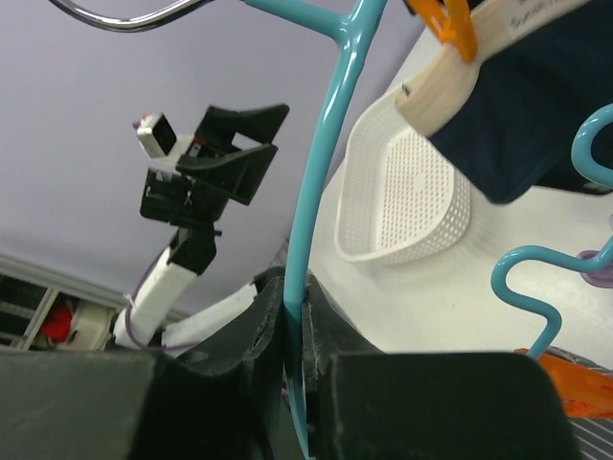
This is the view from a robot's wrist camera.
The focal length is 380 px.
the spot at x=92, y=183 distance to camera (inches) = 31.0
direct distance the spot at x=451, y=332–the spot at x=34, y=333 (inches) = 91.7
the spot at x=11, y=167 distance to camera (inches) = 28.6
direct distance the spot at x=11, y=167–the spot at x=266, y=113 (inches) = 22.3
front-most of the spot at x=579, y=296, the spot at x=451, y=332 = spot at x=579, y=296
